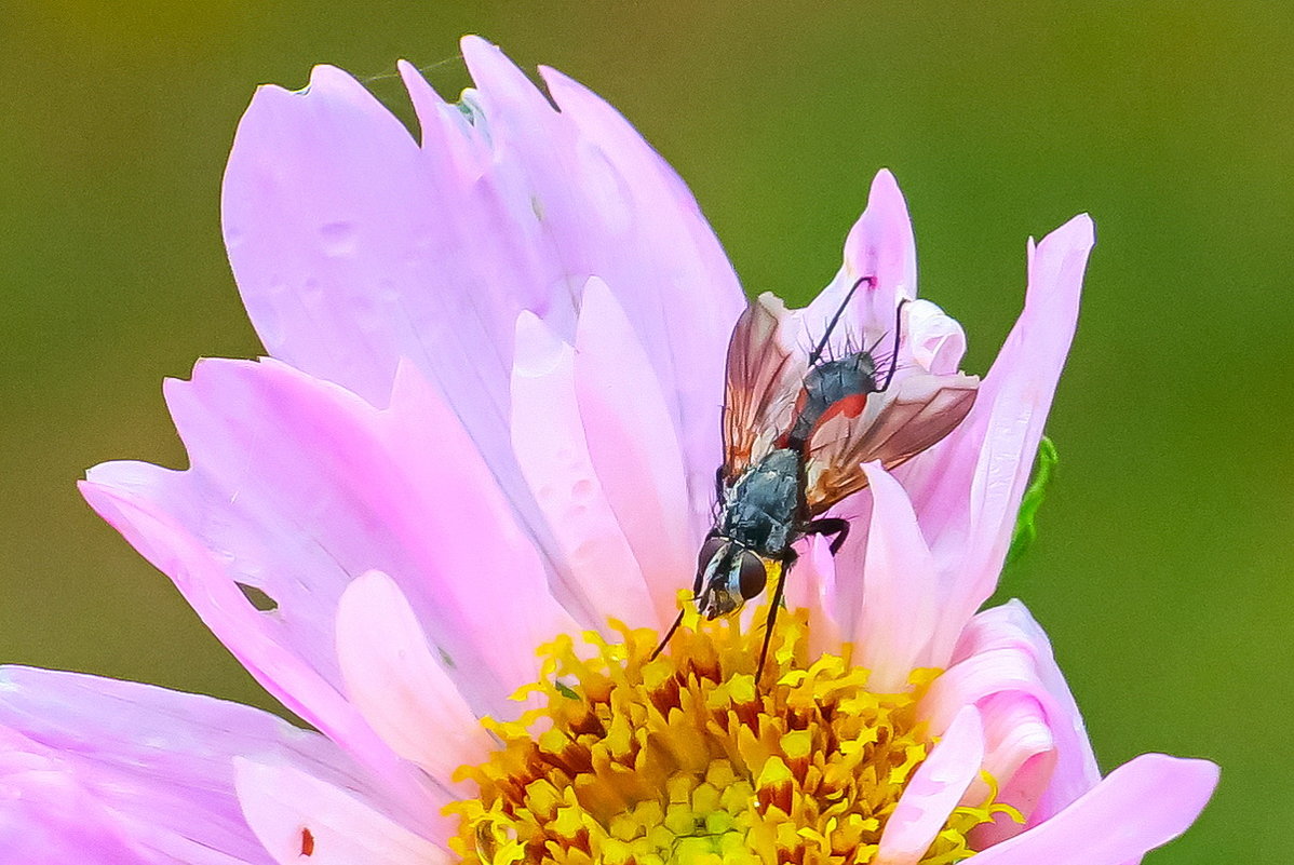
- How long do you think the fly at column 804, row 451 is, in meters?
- 0.01 m
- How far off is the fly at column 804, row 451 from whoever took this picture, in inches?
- 2 in
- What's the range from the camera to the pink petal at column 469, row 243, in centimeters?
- 6 cm
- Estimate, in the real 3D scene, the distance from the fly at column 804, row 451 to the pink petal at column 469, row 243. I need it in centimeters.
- 1 cm
